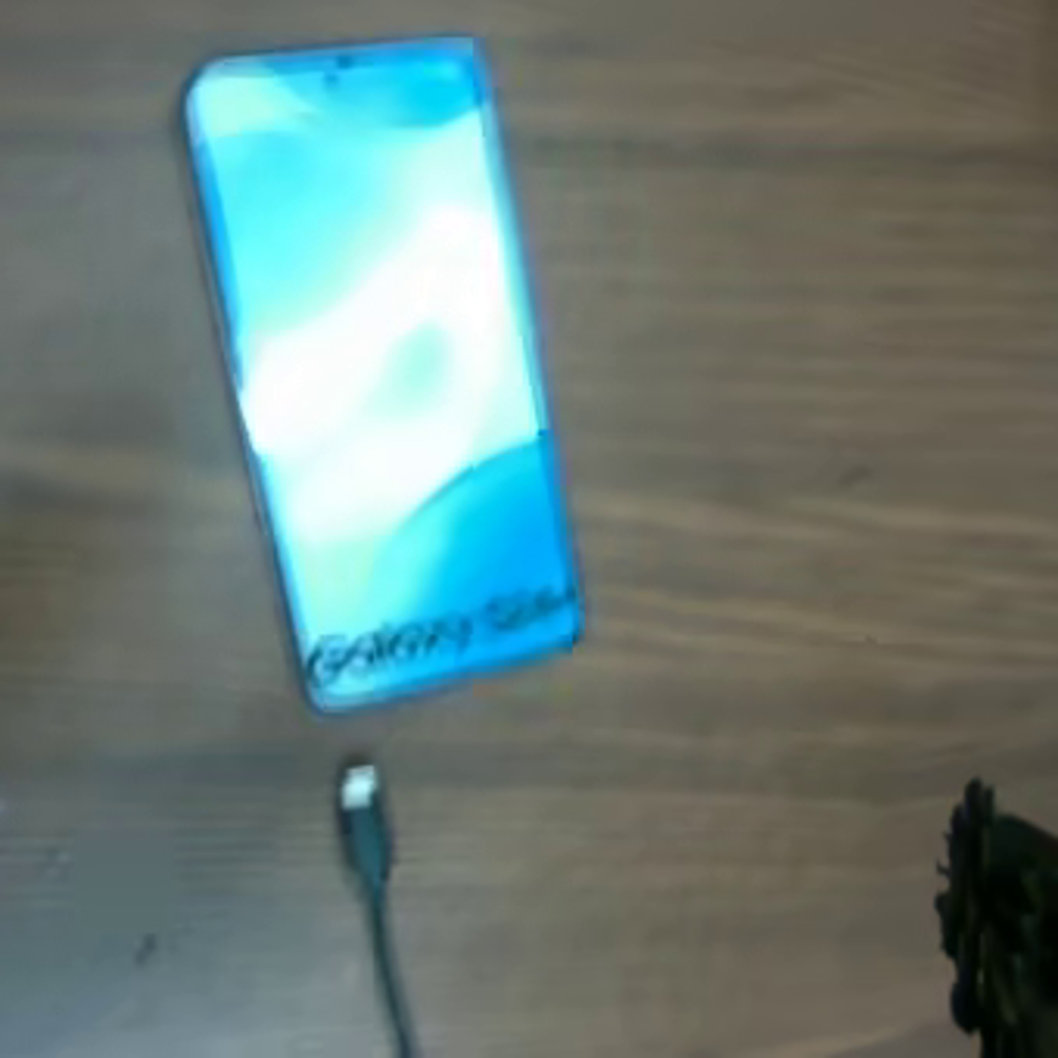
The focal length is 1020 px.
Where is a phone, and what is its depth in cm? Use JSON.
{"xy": [343, 135], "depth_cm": 24.5}
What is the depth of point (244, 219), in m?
0.239
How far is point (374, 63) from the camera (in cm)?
24.7
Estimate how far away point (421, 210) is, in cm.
25.2
